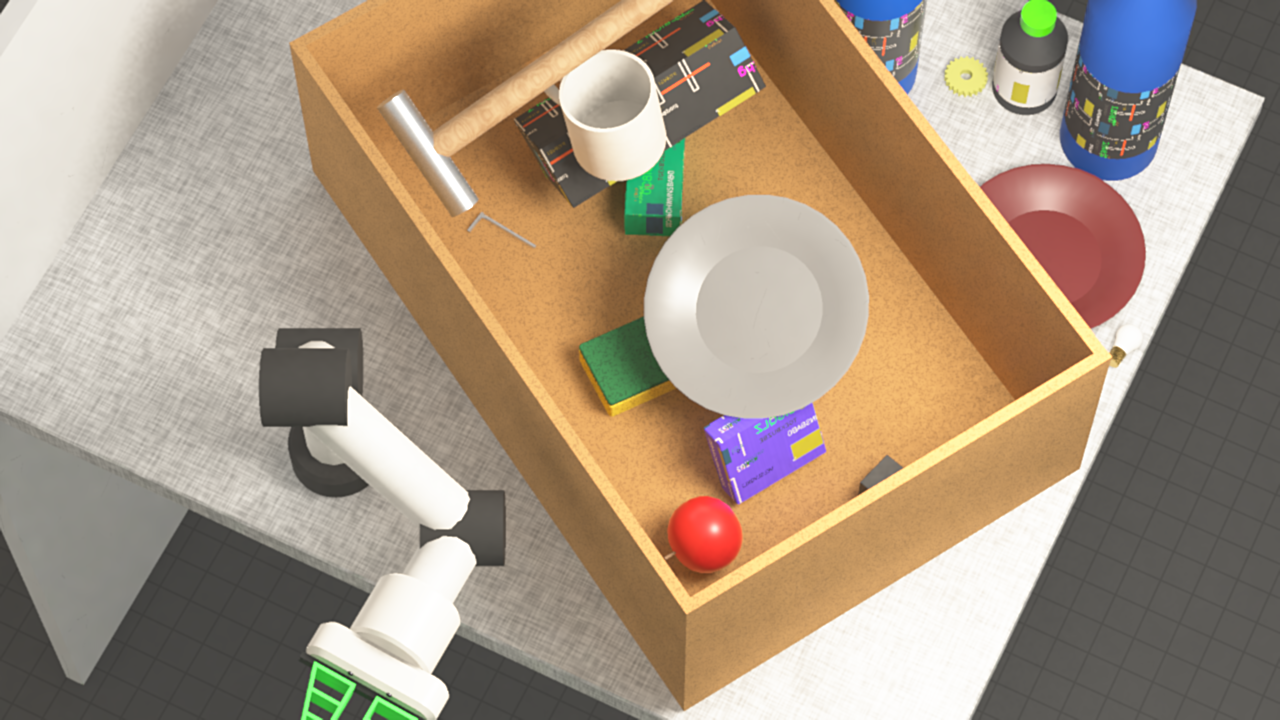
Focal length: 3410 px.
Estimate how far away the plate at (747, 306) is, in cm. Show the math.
True size ≈ 18.7 cm
Endpoints: (645, 306), (868, 306)
Size in pixels = 868 − 645 = 223 px
Distance = focal length × true size ÷ size in pixels = 3410 × 18.7 ÷ 223 = 286.0 cm
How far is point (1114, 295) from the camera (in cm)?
293.7
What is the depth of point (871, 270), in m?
2.962
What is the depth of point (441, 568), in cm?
266.5
